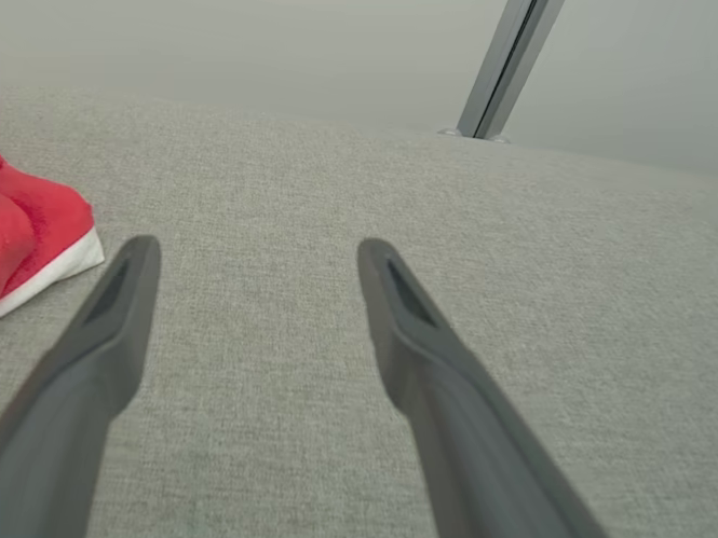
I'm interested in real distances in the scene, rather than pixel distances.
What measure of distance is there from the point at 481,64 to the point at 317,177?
1.543 ft

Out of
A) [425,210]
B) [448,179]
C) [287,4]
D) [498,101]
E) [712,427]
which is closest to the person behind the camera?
[712,427]

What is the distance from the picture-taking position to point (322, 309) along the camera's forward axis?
0.235m

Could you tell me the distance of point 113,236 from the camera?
23.7 centimetres

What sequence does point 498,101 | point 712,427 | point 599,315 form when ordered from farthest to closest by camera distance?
point 498,101, point 599,315, point 712,427

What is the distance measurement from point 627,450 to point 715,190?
30.2cm

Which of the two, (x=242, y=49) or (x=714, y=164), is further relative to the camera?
(x=714, y=164)

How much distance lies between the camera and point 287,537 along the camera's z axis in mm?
166

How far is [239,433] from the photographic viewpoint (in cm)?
18.4

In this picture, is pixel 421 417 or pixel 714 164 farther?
pixel 714 164

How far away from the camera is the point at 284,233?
0.879ft

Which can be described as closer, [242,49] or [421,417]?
[421,417]

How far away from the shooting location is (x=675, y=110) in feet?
2.532

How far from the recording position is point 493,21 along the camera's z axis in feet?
2.179

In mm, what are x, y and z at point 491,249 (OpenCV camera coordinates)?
(70, -11, 299)

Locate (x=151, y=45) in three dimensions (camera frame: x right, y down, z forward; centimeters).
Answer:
(-26.4, -28.7, 62.7)

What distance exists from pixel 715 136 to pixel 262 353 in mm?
832

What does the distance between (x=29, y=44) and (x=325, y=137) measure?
0.502 metres

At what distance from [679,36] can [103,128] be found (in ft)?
2.358

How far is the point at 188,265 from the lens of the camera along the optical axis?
0.235m

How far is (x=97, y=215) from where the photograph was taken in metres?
0.245

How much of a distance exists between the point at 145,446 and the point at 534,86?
70.9 cm

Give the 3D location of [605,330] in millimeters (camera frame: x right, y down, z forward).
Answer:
(114, 28, 270)
